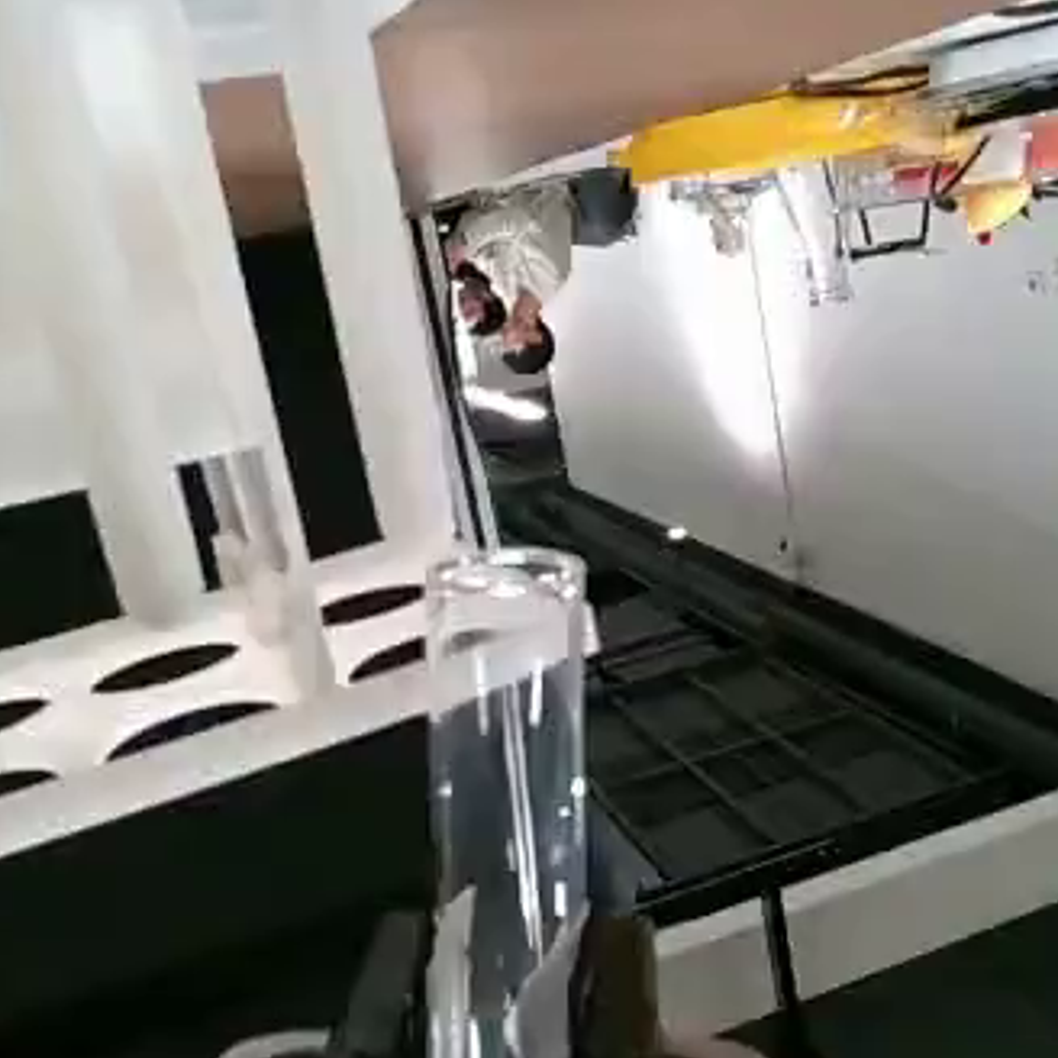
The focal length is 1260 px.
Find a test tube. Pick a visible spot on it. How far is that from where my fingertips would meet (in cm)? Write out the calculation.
Where the fingertips would meet: at (520, 978), depth ≈ 15.6 cm
Test tube: at (504, 604), depth ≈ 13.2 cm
Forward = object depth - fingertip depth = 13.2 - 15.6 = -2.4 cm
Right of the fingertips ≈ 0.0 cm
Down from the fingertips ≈ -4.7 cm
Total distance = sqrt(forward^2 + right^2 + down^2) = sqrt((-2.4)^2 + 0.0^2 + (-4.7)^2) = 5.3 cm
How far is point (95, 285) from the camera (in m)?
0.126
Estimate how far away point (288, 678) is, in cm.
15.9
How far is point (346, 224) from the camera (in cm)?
13.0
